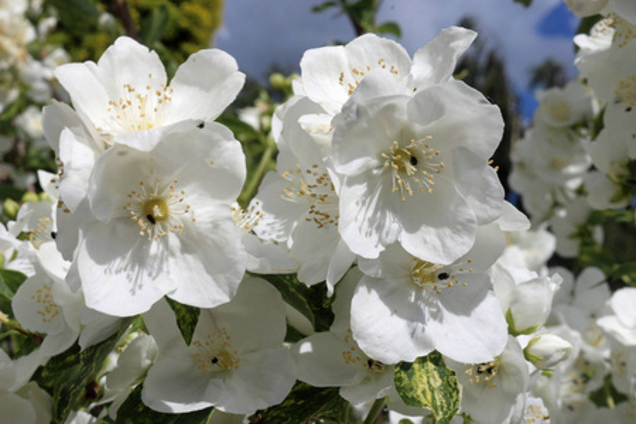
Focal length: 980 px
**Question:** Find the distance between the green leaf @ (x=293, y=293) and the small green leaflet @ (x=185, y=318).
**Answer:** Approximately 0.022 m

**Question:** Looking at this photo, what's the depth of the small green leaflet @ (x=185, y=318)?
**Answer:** Approximately 0.195 m

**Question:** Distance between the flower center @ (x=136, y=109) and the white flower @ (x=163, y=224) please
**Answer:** Approximately 0.027 m

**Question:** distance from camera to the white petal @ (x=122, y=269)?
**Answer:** Approximately 0.191 m

